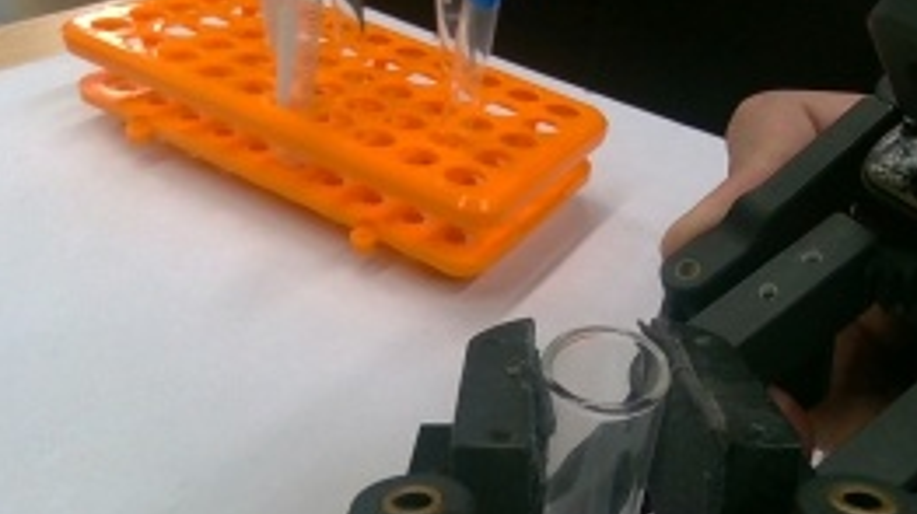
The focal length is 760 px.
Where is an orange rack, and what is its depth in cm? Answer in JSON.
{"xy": [439, 176], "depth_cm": 30.4}
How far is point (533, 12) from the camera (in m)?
1.122
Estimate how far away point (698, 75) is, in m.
1.027
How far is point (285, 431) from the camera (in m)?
0.260
